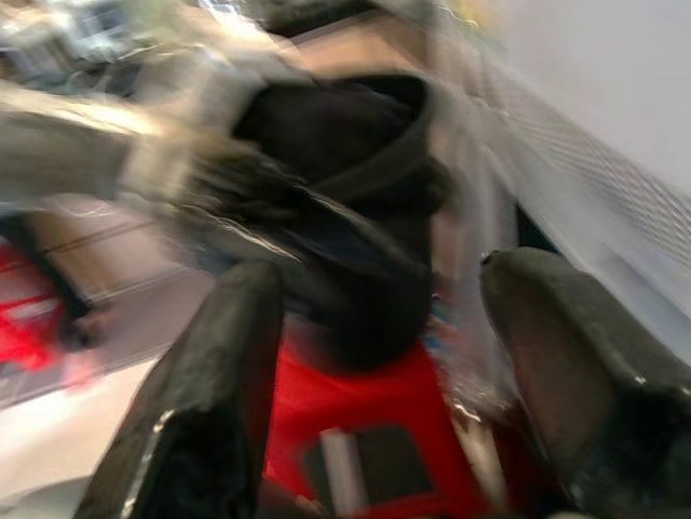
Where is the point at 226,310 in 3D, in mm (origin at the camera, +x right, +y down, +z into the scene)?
(-19, 9, 70)

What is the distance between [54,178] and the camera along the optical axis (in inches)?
8.82

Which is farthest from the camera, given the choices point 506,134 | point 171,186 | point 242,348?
point 506,134

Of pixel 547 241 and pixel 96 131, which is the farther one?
pixel 547 241

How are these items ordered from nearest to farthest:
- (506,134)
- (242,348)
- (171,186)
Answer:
1. (242,348)
2. (171,186)
3. (506,134)

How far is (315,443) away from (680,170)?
49.5 centimetres

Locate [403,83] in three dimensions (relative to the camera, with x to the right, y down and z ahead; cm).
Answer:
(6.3, -18.4, 47.1)

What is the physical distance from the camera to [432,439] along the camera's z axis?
0.562 meters

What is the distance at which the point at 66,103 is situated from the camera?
8.87 inches

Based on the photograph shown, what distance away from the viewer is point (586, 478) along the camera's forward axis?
2.68 inches

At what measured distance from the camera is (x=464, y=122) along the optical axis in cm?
37.3

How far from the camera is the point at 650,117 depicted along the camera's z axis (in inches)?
6.68

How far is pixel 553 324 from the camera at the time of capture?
7.2 centimetres

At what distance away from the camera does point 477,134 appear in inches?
13.85

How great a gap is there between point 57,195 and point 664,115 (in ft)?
0.920

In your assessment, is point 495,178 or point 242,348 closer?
point 242,348

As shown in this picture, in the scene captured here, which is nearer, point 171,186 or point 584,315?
point 584,315

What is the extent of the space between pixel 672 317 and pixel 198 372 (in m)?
0.277

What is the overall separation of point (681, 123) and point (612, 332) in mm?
136

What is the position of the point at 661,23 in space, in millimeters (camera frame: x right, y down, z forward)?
(109, -79, 149)

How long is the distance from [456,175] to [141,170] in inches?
10.37

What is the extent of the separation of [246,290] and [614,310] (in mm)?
61

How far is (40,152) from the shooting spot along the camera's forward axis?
0.220 metres
